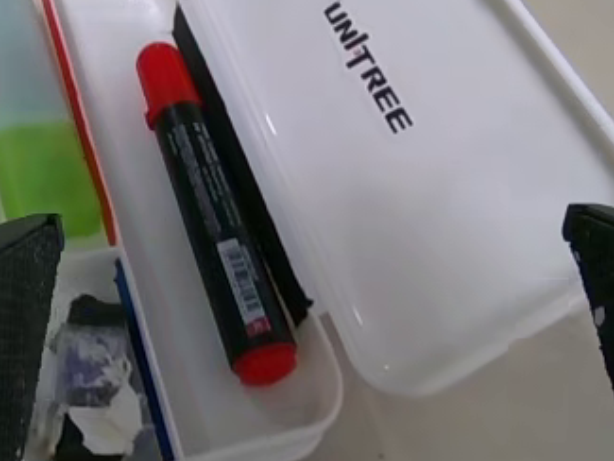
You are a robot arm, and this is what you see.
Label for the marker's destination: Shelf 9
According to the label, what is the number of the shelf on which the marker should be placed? The marker should be placed on shelf 9.
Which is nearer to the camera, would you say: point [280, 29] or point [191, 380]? point [191, 380]
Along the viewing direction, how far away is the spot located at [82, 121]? 24.2 cm
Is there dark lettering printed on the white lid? Yes, there is.
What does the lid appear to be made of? The lid appears to be made of plastic.
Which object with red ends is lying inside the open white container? Marker
